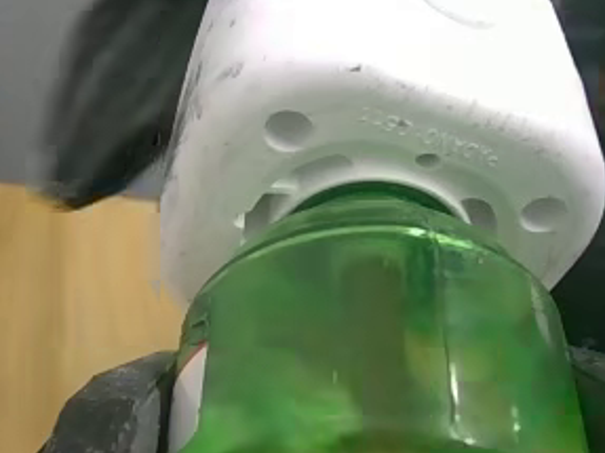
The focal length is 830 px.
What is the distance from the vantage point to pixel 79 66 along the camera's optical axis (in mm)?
164

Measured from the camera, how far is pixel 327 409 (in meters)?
0.067

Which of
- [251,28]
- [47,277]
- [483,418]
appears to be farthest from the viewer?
[47,277]

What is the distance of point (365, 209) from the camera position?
0.083 meters

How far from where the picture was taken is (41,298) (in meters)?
0.496

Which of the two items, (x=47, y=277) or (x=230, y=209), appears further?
(x=47, y=277)

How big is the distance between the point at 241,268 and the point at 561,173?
4.0 centimetres

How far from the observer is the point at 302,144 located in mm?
92

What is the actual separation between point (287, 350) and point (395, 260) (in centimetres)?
1.3

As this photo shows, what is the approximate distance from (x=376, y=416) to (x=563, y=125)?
0.051 m

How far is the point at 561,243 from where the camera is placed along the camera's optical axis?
0.326 ft

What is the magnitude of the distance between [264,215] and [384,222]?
22mm

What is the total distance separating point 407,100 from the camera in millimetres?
96

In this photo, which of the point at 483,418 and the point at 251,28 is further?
the point at 251,28

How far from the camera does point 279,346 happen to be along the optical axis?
73mm

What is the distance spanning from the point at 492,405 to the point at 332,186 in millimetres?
32

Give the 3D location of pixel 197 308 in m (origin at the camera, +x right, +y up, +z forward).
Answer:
(-0.011, -0.009, 0.086)

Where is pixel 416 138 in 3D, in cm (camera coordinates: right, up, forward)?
(1.2, 1.0, 9.2)

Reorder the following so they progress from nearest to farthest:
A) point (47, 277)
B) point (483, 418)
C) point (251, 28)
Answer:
point (483, 418), point (251, 28), point (47, 277)

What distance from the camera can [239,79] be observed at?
9.1cm

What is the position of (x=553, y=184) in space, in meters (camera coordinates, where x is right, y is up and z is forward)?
(0.029, 0.005, 0.096)

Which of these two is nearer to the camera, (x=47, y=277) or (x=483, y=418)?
(x=483, y=418)
